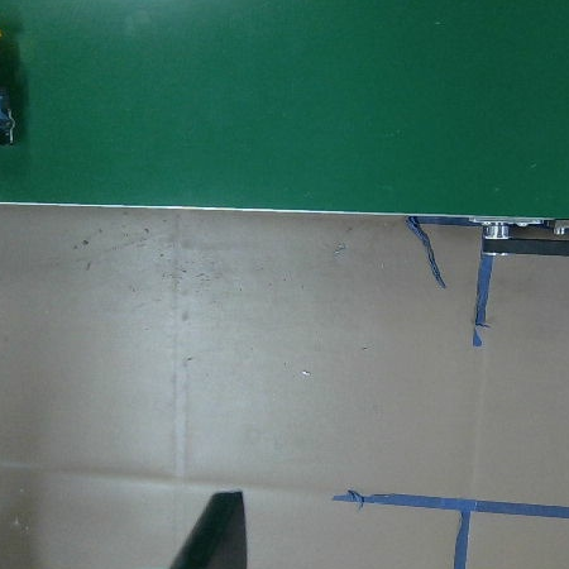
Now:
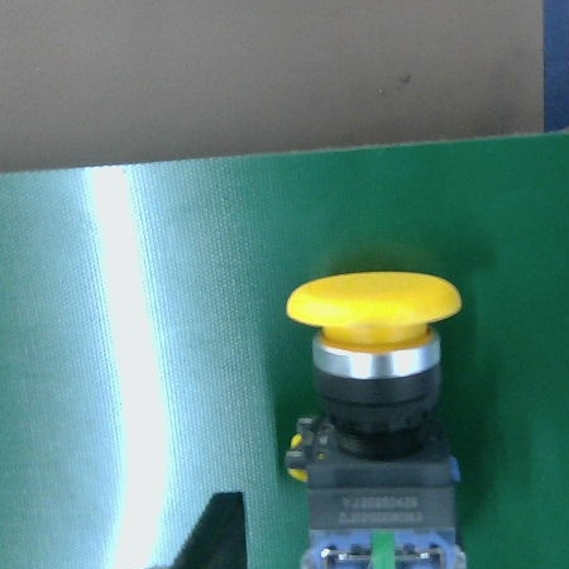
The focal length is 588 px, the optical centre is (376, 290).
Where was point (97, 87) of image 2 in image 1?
out of view
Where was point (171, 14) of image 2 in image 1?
out of view
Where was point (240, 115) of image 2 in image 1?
out of view
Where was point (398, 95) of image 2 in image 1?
out of view
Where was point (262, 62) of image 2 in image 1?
out of view
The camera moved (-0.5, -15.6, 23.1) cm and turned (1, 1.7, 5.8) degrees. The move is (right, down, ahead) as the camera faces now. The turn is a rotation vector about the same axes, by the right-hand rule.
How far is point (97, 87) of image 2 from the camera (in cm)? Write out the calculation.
In image 1: out of view, so can't triangulate
Estimated depth ≈ 21.9 cm
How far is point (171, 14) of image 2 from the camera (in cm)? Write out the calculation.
In image 1: out of view, so can't triangulate
Estimated depth ≈ 21.5 cm
